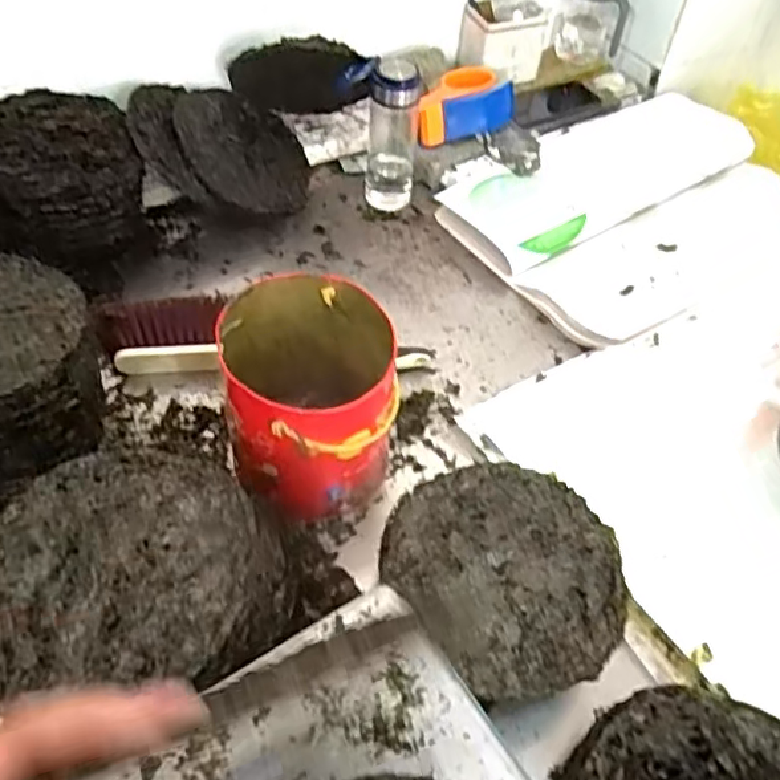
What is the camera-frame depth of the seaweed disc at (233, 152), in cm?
102.0
